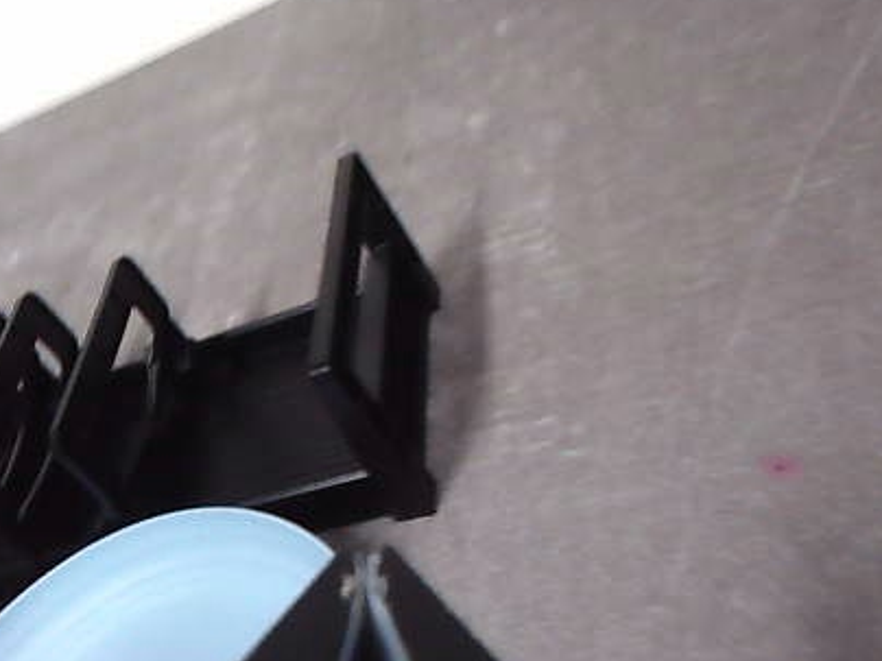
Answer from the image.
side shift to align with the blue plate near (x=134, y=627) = left: 8.8cm
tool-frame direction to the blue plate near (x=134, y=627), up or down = down
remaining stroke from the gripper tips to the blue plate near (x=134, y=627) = 21.1cm
